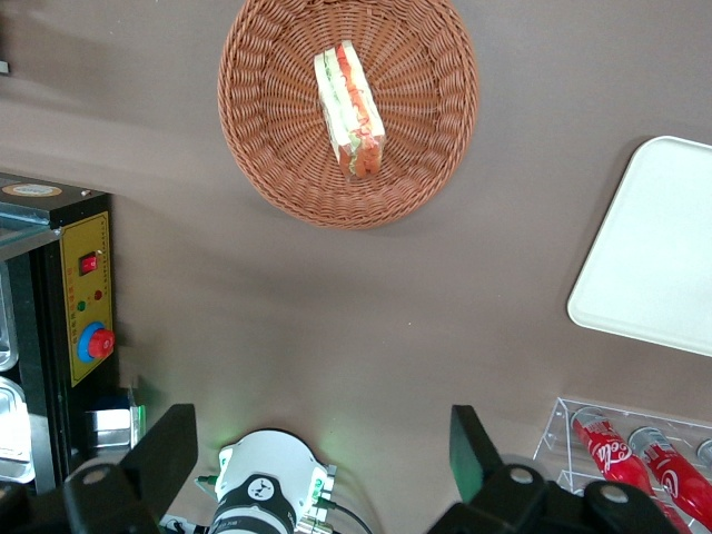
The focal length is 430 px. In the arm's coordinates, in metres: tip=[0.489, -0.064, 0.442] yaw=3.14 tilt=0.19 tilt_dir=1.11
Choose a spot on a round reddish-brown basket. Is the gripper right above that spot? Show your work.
Round reddish-brown basket: pixel (256, 144)
Where the gripper would land: (373, 211)
Gap right in the picture ≈ -0.144 m
Gap up in the picture ≈ 0.082 m
Picture right, in the arm's axes = (cos(yaw), sin(yaw)) = (cos(3.14), sin(3.14)) = (-1.000, 0.002)
Picture up, in the arm's axes = (-sin(yaw), cos(yaw)) = (-0.002, -1.000)
Move = gap right × picture right + gap up × picture up = -0.144 × (-1.000, 0.002) + 0.082 × (-0.002, -1.000) = (0.144, -0.082) m
Goal = tip + move = (0.489, -0.064) + (0.144, -0.082) = (0.633, -0.146) m
Length of the move = √(0.144² + (-0.082)²) = 0.166 m
Lined up (within 0.02 m)? 0.166 ≥ 0.02, so no
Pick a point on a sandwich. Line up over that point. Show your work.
Sandwich: pixel (348, 110)
Where the gripper would land: (373, 211)
Gap right in the picture ≈ -0.021 m
Gap up in the picture ≈ 0.116 m
Picture right, in the arm's axes = (cos(yaw), sin(yaw)) = (cos(3.14), sin(3.14)) = (-1.000, 0.002)
Picture up, in the arm's axes = (-sin(yaw), cos(yaw)) = (-0.002, -1.000)
Move = gap right × picture right + gap up × picture up = -0.021 × (-1.000, 0.002) + 0.116 × (-0.002, -1.000) = (0.021, -0.116) m
Goal = tip + move = (0.489, -0.064) + (0.021, -0.116) = (0.510, -0.180) m
Length of the move = √(0.021² + (-0.116)²) = 0.118 m
Lined up before moving (within 0.02 m)? 0.118 ≥ 0.02, so no
